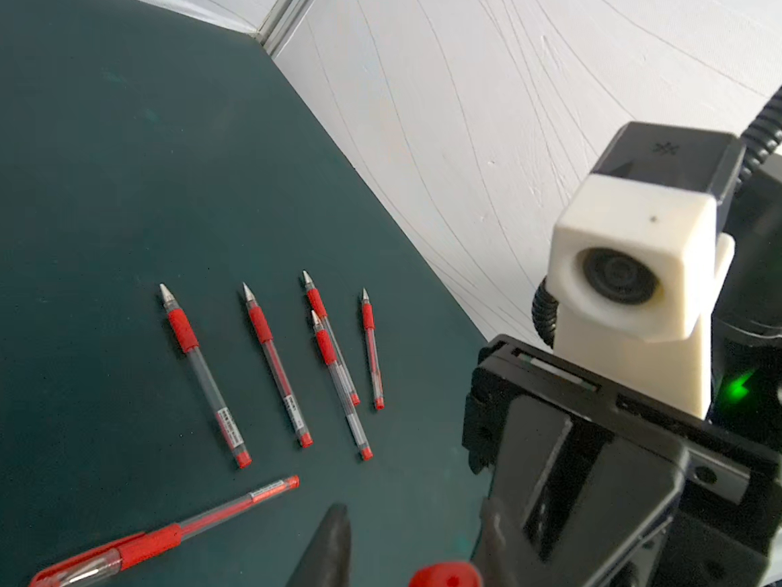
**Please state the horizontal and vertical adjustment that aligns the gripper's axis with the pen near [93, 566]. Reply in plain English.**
The alignment correction needed for the pen near [93, 566] in the end effector's frame is 15.2 cm to the left and 12.3 cm down.

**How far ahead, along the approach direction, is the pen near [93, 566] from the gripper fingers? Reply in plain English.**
The along-axis distance from the fingertips to the pen near [93, 566] works out to 7.0 cm.

